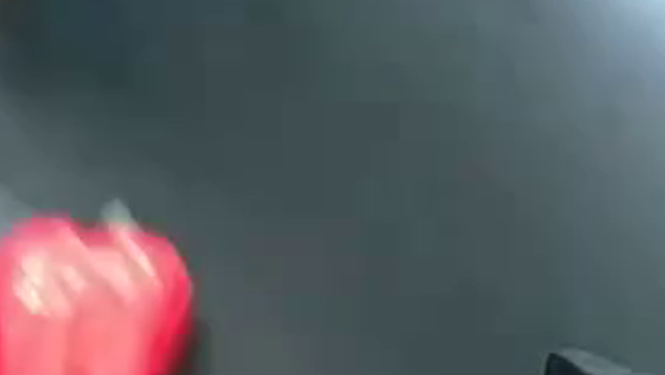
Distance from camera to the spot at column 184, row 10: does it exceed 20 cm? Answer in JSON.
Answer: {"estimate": true}
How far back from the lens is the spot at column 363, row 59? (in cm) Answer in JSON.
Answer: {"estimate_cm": 35.9}
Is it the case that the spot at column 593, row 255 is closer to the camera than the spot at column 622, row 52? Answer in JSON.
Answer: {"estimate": true}
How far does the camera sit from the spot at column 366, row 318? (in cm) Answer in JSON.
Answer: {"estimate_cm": 29.8}
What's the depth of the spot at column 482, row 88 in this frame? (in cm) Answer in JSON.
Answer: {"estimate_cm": 35.5}
